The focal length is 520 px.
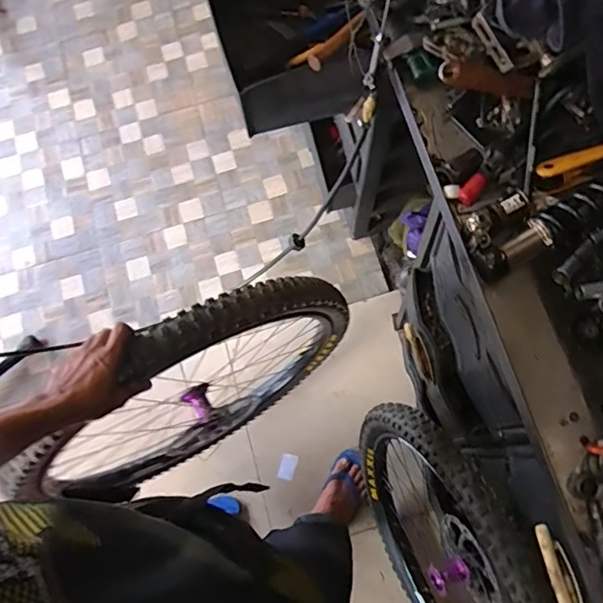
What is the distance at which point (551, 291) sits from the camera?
0.601 metres

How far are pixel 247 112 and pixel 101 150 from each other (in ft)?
3.211

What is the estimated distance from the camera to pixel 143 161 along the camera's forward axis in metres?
1.724

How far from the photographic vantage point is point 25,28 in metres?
1.916

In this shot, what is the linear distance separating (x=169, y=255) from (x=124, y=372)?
95.4 cm

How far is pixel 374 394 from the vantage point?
1.424 metres

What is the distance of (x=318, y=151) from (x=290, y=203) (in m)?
0.194

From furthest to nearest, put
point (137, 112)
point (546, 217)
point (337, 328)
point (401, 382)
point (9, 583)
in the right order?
point (137, 112)
point (401, 382)
point (337, 328)
point (546, 217)
point (9, 583)

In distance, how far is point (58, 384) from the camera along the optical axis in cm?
64.1

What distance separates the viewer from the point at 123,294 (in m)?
1.595

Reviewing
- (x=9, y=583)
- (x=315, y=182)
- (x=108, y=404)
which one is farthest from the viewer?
(x=315, y=182)

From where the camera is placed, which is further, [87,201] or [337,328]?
[87,201]

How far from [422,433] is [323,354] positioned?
388mm

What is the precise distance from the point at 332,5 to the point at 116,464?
985mm

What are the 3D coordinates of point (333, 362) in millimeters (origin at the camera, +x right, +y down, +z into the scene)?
(94, 178, 1501)

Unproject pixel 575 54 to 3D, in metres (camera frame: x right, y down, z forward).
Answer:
(0.325, -0.292, 0.609)

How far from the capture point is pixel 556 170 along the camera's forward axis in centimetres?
62.4

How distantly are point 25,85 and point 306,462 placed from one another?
1529mm

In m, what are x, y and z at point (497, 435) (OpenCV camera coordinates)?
(0.310, 0.212, 0.799)

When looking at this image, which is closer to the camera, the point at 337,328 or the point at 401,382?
the point at 337,328

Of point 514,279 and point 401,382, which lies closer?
point 514,279

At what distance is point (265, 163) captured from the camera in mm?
1689

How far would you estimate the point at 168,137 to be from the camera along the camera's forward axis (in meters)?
1.739
